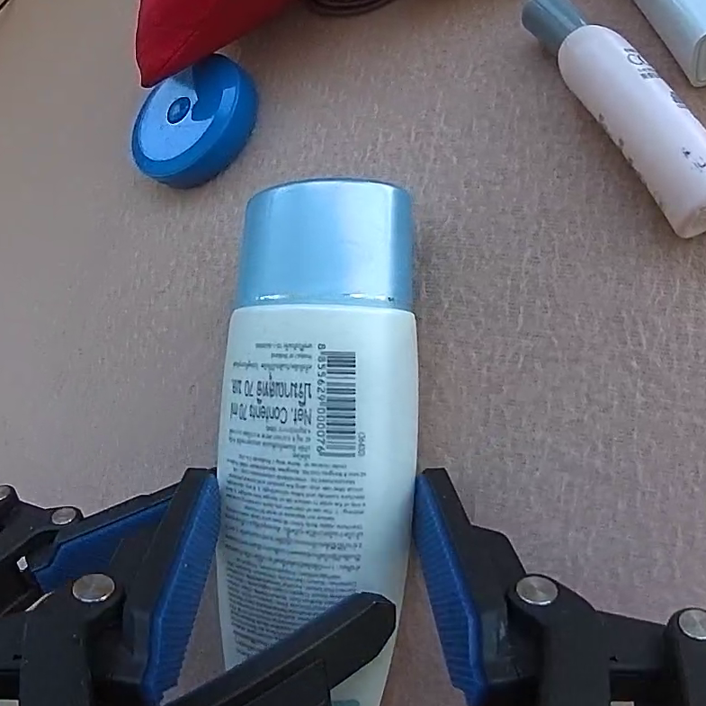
Can I get the width of the light blue cap in centimetres? Number only. 4.0
